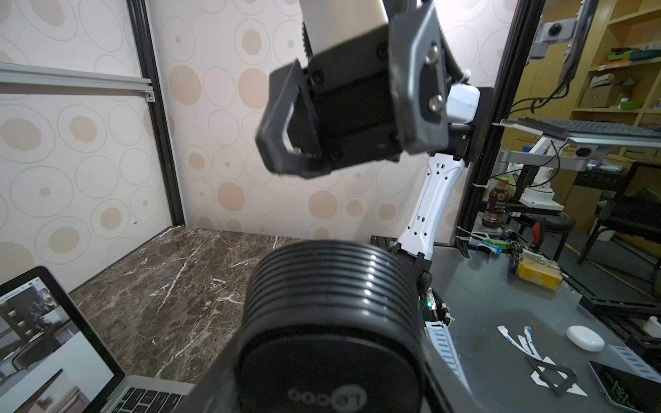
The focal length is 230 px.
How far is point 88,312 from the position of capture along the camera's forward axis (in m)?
0.479

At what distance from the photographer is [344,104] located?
0.148 meters

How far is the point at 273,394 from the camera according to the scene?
6.3cm

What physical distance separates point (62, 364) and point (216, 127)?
62.8 centimetres

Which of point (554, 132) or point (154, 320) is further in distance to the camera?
point (554, 132)

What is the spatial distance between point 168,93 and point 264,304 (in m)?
0.901

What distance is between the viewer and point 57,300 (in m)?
0.301

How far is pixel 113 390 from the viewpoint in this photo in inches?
13.64

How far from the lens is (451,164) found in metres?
0.445

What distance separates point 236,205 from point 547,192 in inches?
54.71

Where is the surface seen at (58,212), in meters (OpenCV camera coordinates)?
(-0.610, 0.014, 0.522)

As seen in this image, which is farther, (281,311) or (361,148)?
(361,148)

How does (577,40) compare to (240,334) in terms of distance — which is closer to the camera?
(240,334)

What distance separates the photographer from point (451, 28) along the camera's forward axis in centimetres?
59.4

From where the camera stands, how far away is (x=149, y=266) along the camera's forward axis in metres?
0.615

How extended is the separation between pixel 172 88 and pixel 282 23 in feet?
1.286

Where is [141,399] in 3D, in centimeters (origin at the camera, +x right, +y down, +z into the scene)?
(-27.5, 26.8, 34.1)

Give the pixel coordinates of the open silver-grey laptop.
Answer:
(35,340)
